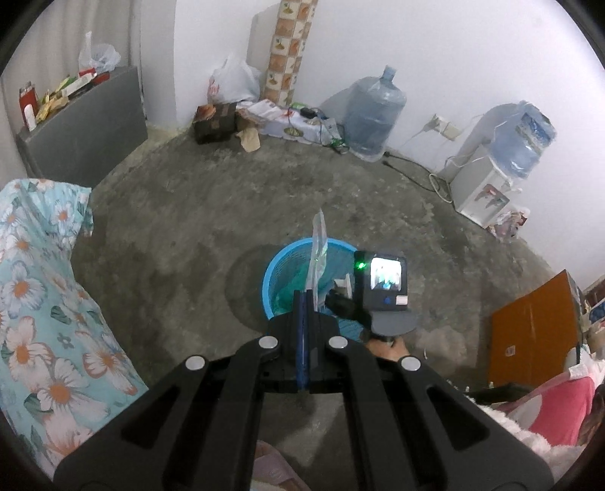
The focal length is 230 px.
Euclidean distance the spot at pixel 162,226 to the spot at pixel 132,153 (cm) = 51.7
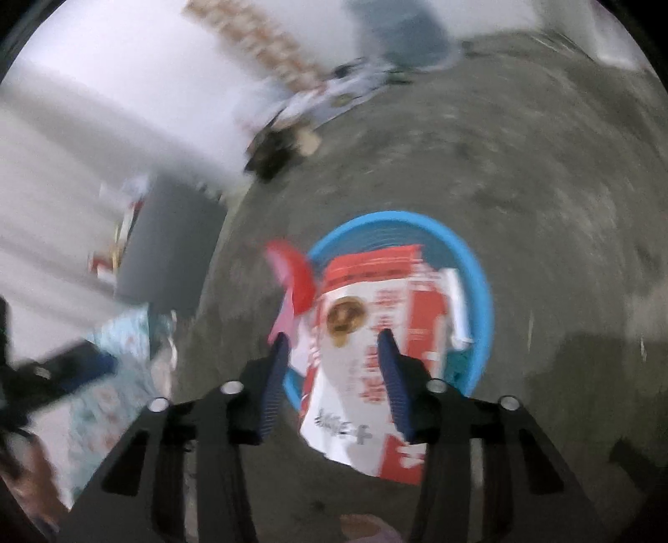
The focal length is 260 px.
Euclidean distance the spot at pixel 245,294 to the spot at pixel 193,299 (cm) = 40.2
